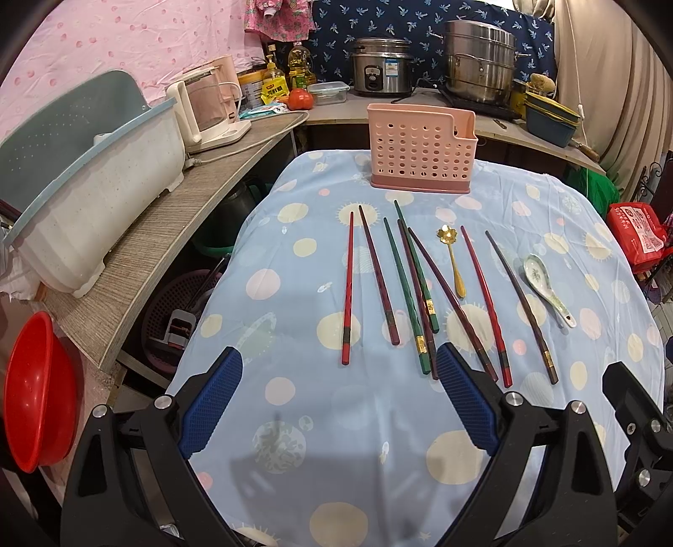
In this image, the depth of the blue dotted tablecloth at (x=293, y=320) is roughly 0.28 m.
The distance from the camera to the point at (x=492, y=418) is 0.06 m.
The estimated depth of the pink perforated utensil holder at (x=420, y=150) from the camera is 0.38 m.
The depth of the point at (x=450, y=258) is 0.32 m.
The kettle at (x=206, y=108) sits 0.58 m from the camera.
Of the white ceramic spoon at (x=545, y=285) and the point at (x=426, y=407), the one nearer the lens is the point at (x=426, y=407).
From the viewpoint of this photo, the gold flower spoon at (x=453, y=261) is 0.31 m away.
